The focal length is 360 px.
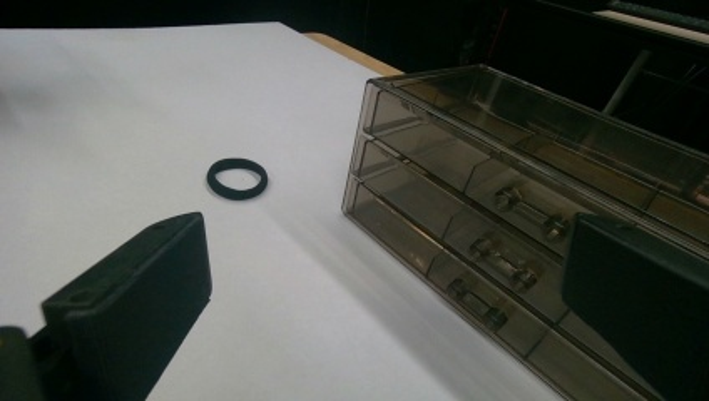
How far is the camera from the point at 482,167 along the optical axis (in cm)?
18.4

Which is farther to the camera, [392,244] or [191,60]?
[191,60]

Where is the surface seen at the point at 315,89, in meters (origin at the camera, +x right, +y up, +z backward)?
(-0.049, 0.142, -0.465)

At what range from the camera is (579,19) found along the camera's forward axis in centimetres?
111.3

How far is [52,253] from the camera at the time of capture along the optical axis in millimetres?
207

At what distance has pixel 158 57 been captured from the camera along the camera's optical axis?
46.5 cm

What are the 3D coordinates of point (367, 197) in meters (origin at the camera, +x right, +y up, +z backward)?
(0.009, 0.002, -0.253)

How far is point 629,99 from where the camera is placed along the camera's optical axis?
1.466m

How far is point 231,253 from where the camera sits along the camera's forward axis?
0.229m

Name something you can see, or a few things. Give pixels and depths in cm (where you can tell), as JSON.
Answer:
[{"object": "ring", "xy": [238, 177]}, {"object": "drawer box", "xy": [520, 226], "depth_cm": 17.8}]

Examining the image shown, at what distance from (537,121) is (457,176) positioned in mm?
127

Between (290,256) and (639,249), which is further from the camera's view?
(290,256)

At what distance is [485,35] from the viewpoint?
1852mm

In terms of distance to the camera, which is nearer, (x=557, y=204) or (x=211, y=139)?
(x=557, y=204)

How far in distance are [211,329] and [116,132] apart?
22.3 centimetres

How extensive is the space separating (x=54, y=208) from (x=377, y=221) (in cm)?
21.1

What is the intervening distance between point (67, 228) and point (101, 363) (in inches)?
8.61

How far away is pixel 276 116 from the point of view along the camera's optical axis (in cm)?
38.8
